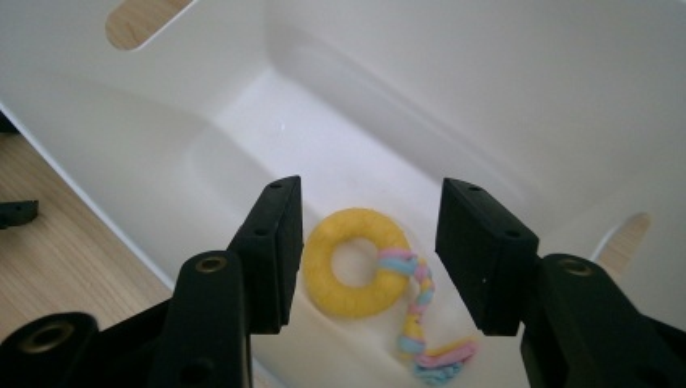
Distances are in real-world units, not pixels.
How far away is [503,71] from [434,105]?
64 mm

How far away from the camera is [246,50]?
25.9 centimetres

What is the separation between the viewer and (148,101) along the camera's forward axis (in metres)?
0.219

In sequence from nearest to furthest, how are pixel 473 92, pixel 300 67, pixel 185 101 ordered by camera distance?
pixel 473 92
pixel 185 101
pixel 300 67

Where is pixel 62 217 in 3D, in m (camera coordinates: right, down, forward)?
(-0.211, 0.018, 0.263)

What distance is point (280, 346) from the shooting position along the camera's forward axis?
23.0cm

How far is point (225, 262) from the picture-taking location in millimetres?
68

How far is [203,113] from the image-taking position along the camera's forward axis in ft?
0.856

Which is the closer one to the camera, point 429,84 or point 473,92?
point 473,92

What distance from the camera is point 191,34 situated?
0.704 ft

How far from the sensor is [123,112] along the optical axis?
0.678 feet

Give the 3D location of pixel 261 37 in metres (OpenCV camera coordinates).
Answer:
(-0.060, -0.116, 0.261)

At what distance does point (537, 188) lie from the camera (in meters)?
0.240

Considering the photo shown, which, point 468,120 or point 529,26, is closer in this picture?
point 529,26

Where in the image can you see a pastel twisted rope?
(414, 325)

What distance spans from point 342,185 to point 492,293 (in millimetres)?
186

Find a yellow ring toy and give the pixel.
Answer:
(351,262)

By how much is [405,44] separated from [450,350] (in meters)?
0.201

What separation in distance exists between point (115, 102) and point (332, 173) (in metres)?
0.141
